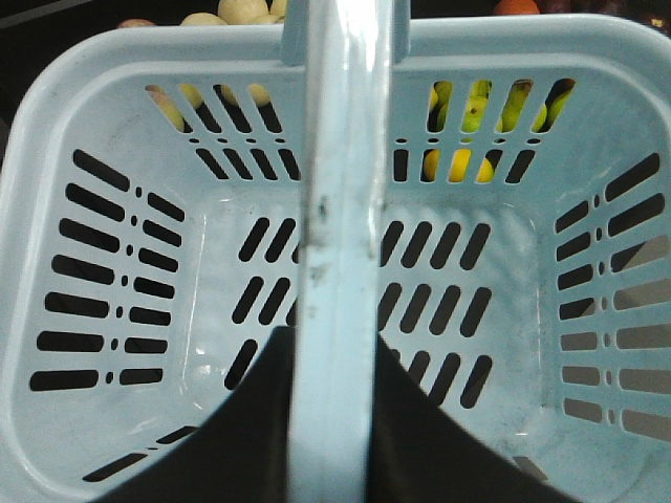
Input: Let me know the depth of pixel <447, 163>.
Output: Approximately 11.9 inches
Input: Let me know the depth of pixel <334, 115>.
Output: Approximately 3.5 inches
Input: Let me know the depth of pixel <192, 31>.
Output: Approximately 8.8 inches
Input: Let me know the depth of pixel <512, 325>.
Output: Approximately 12.4 inches
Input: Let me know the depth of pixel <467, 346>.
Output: Approximately 12.4 inches
